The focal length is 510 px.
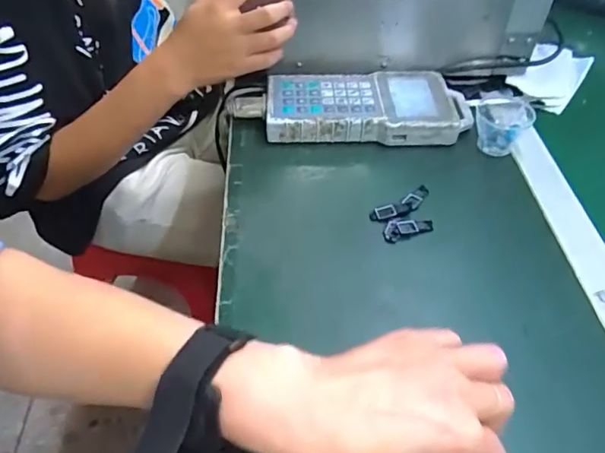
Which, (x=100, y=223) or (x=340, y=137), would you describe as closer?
(x=340, y=137)

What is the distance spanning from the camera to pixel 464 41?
1.980 ft

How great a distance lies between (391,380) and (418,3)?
0.451 meters

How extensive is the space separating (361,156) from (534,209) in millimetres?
179

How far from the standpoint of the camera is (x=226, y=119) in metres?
0.571

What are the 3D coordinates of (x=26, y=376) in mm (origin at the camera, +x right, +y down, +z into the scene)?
(-158, 86, 293)

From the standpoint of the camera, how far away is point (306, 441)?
241mm

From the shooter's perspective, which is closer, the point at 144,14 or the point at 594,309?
the point at 594,309

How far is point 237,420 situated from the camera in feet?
0.804

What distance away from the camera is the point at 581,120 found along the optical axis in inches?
24.01

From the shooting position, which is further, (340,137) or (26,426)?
(26,426)

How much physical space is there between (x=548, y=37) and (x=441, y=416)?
641mm

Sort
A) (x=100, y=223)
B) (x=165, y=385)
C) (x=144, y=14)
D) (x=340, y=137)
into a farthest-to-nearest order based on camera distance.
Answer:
(x=144, y=14) → (x=100, y=223) → (x=340, y=137) → (x=165, y=385)

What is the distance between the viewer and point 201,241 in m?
0.698

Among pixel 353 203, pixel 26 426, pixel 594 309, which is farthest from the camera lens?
pixel 26 426

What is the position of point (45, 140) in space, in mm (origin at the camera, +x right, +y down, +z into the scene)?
(-297, -100, 590)

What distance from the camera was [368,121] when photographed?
53.0 cm

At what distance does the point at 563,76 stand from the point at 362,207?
37.0 centimetres

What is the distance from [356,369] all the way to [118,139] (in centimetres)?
44.8

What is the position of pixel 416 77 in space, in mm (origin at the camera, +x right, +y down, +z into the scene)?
(133, -173, 590)

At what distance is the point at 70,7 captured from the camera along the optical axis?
0.599 meters

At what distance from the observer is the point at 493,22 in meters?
0.581

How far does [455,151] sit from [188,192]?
356mm
